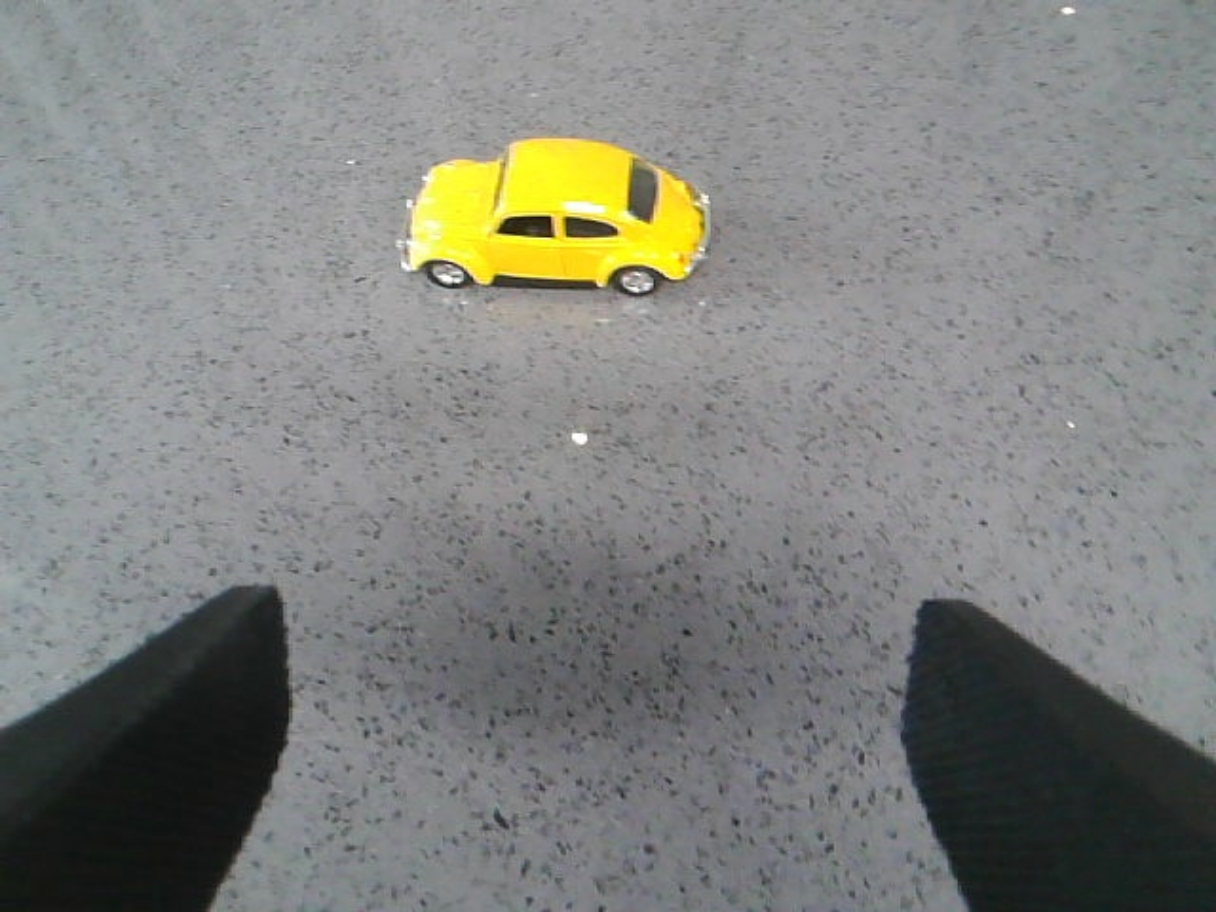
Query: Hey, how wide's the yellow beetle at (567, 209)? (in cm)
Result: approx. 4.8 cm
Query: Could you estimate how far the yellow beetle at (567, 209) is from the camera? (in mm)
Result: approx. 312 mm
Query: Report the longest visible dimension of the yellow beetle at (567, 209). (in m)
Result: approx. 0.110 m
